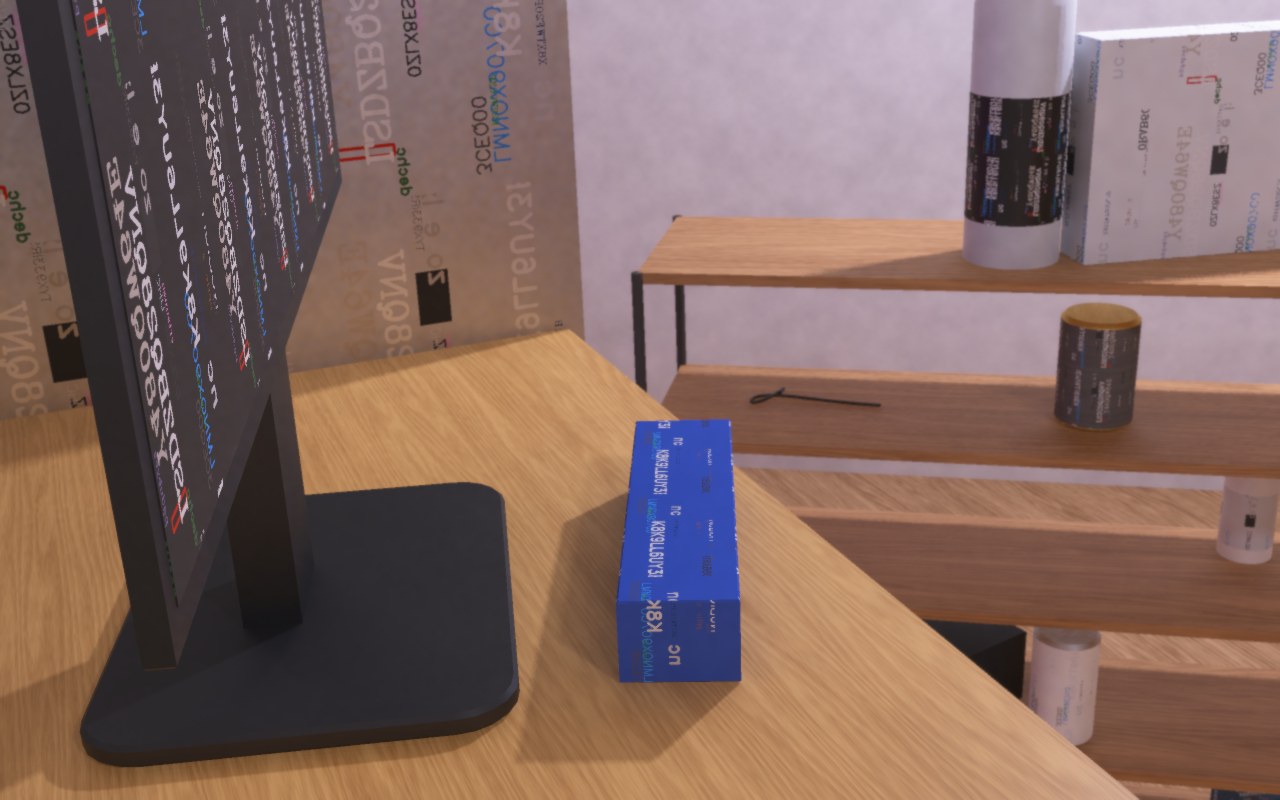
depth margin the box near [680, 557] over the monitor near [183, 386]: 22.8 cm
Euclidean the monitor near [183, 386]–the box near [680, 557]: 27.4 cm
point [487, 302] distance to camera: 97.9 cm
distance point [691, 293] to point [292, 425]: 228.4 cm
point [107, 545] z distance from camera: 71.3 cm
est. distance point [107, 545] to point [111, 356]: 43.7 cm
